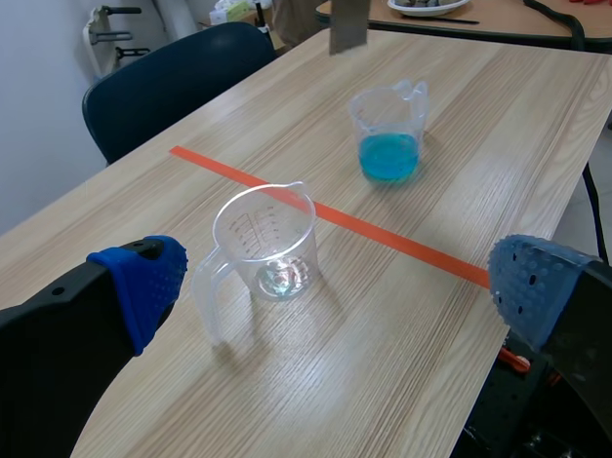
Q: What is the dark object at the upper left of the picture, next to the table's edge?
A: It is the backrest of a dark chair.
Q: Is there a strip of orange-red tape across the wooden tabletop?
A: Yes, a strip of orange-red tape runs across the tabletop.
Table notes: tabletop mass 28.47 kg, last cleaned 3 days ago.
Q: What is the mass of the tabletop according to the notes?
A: The tabletop's mass is 28.47 kg.
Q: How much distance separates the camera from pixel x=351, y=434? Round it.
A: 0.29 m
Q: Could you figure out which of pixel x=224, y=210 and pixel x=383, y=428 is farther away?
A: Pixel x=224, y=210
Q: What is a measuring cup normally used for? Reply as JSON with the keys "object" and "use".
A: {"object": "measuring cup", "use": "measuring the volume of liquids or other ingredients"}
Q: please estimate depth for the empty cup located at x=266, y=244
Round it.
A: 0.41 m
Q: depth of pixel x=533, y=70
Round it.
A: 0.62 m
